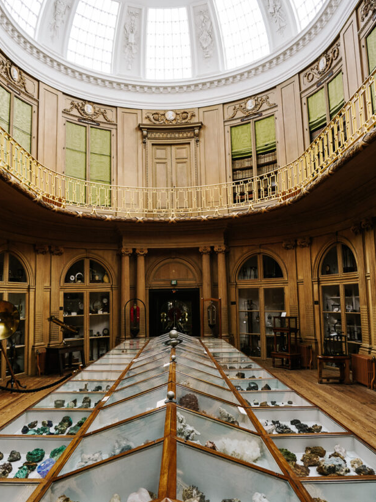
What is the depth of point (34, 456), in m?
2.48
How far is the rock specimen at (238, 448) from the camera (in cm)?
211.7
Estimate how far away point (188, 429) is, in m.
2.14
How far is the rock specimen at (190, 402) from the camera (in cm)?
260.4
